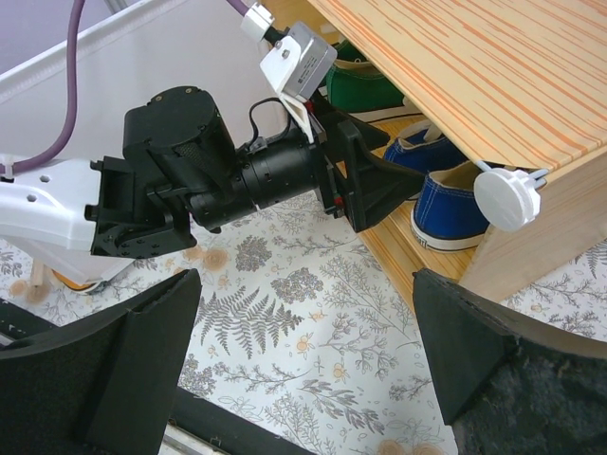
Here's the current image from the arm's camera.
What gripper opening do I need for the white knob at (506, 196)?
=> About 0.030 metres.
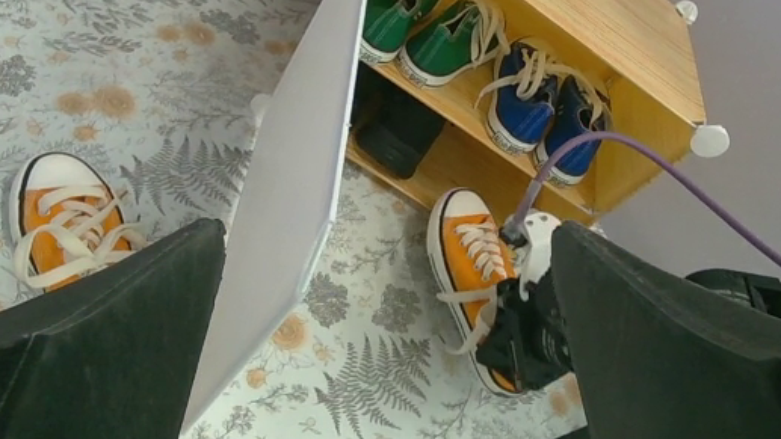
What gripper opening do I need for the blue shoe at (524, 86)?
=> About 0.089 metres.
